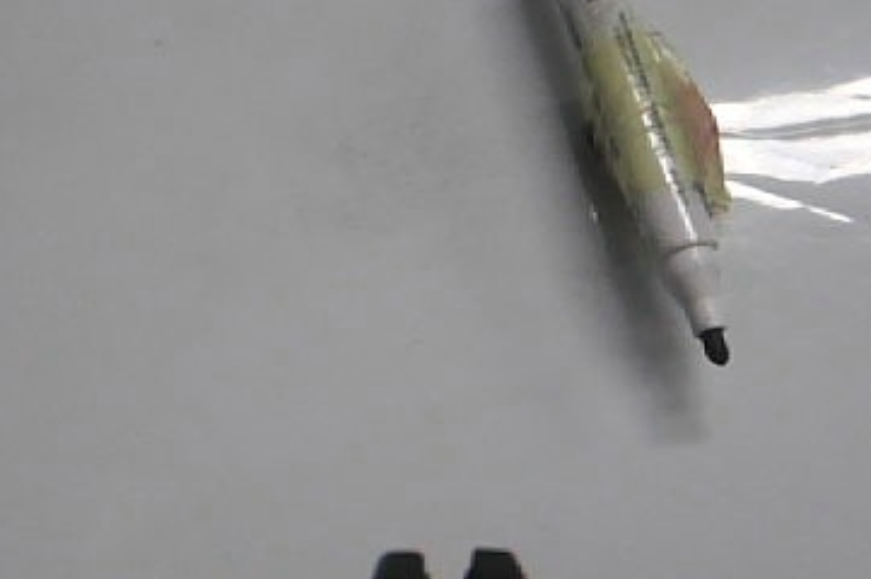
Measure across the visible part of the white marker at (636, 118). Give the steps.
True size ≈ 2.7 cm
Opposite edges: (594, 140), (698, 88)
Size in the image = √((698 - 594)² + (140 - 88)²) = 116 px
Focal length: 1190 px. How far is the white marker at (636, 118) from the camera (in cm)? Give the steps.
Depth = focal length · true size / size in the image = 1190 · 2.7 / 116 = 27.7 cm
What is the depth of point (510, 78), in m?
0.305
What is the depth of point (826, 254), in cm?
28.1
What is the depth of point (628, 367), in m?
0.274
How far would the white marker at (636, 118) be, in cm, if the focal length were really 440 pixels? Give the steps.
Depth = focal length · true size / size in the image = 440 · 2.7 / 116 = 10.2 cm
